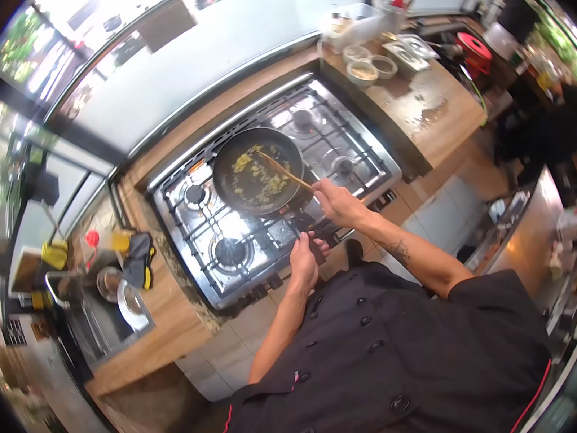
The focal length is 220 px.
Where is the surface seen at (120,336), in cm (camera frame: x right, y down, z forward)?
(-84.2, 58.7, 74.4)

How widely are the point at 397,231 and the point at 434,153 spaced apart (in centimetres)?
43.5

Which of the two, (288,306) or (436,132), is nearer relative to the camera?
(288,306)

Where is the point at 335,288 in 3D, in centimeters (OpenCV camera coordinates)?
(10.8, 16.5, 48.4)

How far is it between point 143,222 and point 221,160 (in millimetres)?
373

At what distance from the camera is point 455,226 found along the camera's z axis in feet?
4.48

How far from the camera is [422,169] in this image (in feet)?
2.20

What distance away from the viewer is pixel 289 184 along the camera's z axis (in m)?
0.68

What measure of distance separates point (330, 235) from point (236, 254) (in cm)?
32.1

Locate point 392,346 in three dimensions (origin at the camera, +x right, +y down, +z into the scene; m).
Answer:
(0.113, 0.144, 0.195)

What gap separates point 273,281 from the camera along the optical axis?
0.74 meters

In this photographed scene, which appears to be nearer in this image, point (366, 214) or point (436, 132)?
point (366, 214)

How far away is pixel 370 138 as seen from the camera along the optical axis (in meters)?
0.70

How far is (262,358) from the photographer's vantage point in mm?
426

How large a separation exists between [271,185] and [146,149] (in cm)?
53.2

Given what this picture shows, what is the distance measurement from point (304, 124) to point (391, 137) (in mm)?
344

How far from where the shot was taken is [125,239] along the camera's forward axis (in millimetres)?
674

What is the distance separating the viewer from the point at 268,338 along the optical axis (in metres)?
0.44

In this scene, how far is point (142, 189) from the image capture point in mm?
739

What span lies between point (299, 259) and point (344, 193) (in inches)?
7.36
